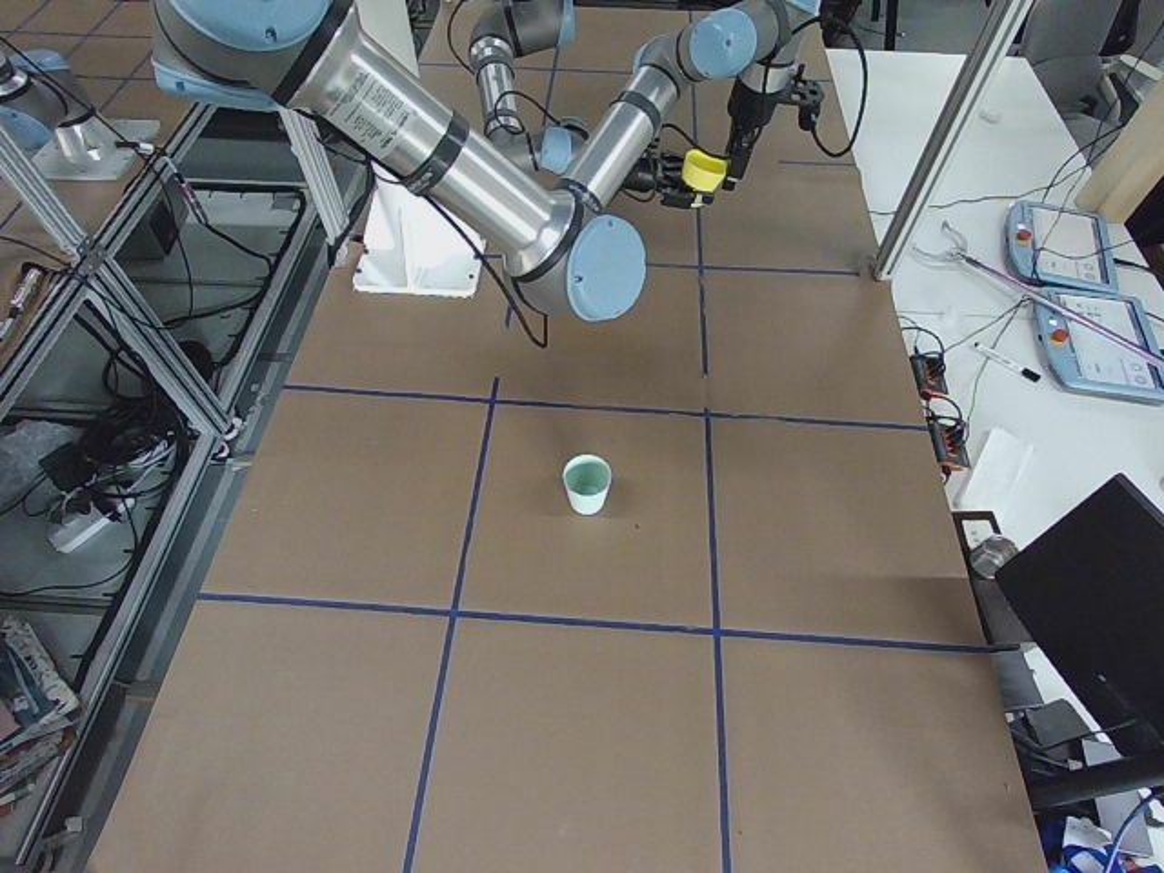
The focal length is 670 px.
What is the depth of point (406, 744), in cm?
91.9
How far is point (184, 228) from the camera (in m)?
2.62
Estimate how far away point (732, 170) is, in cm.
107.6
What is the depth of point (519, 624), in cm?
101.3
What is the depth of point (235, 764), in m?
0.91
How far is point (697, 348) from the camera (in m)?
1.33
